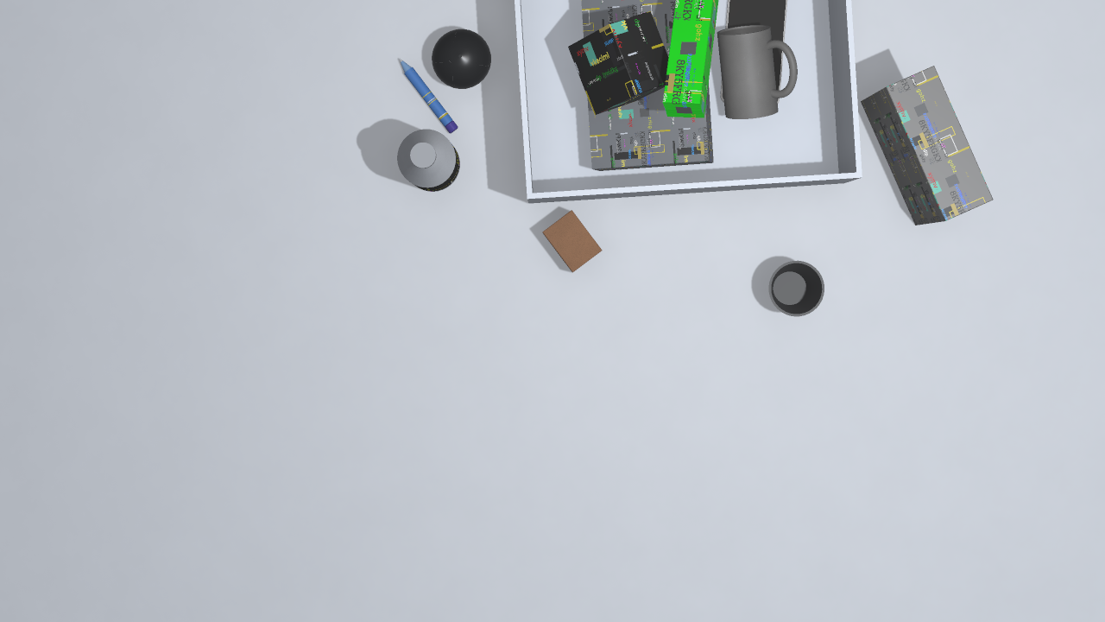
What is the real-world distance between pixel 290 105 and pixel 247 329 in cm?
28.8

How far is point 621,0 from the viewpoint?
2840mm

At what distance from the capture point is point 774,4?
2.90 meters

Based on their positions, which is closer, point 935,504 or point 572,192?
point 572,192

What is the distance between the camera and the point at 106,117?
291.3 cm

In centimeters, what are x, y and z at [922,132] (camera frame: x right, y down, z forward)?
(43.2, -20.8, 268.9)

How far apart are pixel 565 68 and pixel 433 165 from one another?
276 millimetres

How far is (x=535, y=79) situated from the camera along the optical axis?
2.91 m

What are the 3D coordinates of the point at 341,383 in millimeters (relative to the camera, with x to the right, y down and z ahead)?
(-267, 92, 2918)

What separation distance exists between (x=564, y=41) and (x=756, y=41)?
251 millimetres

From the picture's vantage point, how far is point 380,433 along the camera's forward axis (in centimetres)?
291.9

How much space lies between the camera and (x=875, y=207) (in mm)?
2914

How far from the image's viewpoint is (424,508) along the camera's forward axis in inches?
114.97

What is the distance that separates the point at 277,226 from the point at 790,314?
0.66 m

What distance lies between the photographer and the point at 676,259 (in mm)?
2915

